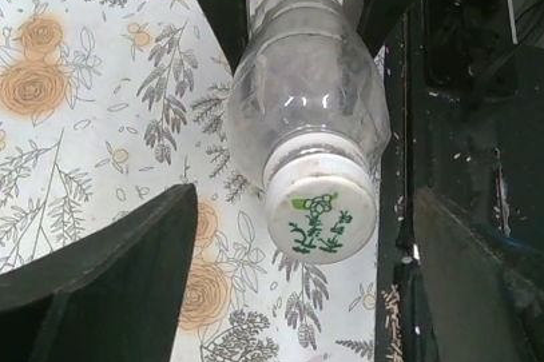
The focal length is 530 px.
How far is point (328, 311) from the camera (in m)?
0.308
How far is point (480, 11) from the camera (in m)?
0.414
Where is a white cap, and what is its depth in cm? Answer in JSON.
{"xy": [318, 197], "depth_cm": 13.4}
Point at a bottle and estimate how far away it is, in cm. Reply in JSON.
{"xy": [308, 116], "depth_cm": 15.9}
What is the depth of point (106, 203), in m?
0.315
